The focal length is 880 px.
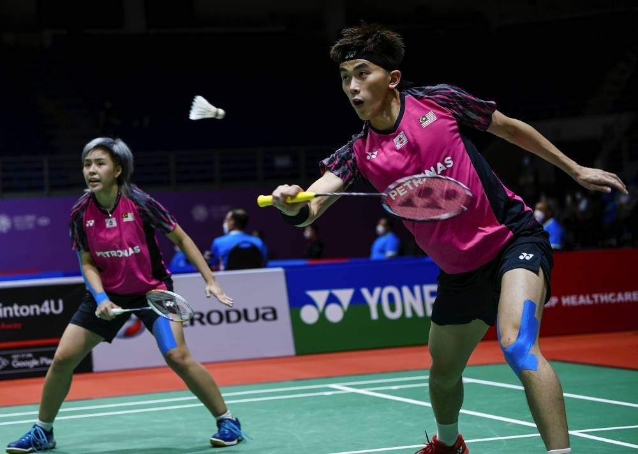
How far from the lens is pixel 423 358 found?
922cm

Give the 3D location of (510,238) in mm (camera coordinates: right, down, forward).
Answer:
(789, 46, 3635)

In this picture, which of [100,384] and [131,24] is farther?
[131,24]

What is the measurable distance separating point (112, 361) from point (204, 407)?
2.76 metres

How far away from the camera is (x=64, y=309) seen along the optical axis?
9055 millimetres

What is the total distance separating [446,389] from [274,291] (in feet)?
18.9

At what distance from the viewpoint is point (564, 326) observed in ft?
34.8

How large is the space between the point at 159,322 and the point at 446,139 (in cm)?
235

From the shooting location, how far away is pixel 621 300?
10789mm

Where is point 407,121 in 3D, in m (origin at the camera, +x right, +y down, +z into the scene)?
(0.37, -0.44, 3.64)

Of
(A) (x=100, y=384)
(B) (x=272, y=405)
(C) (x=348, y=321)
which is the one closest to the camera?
(B) (x=272, y=405)

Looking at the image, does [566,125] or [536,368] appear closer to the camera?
[536,368]

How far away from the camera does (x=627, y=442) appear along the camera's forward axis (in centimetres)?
479

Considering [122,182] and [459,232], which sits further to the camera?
[122,182]

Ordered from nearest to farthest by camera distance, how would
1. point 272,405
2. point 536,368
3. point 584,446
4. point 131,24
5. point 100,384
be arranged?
1. point 536,368
2. point 584,446
3. point 272,405
4. point 100,384
5. point 131,24

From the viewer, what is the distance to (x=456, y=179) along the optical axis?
360 centimetres

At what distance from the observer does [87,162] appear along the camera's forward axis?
17.1 feet

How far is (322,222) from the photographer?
63.7 ft

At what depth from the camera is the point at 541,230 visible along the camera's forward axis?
12.2 ft

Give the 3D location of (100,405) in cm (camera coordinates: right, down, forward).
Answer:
(-176, 143, 708)

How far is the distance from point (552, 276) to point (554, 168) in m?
10.3

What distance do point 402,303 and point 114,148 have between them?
545cm

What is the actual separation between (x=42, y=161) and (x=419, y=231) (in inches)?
657
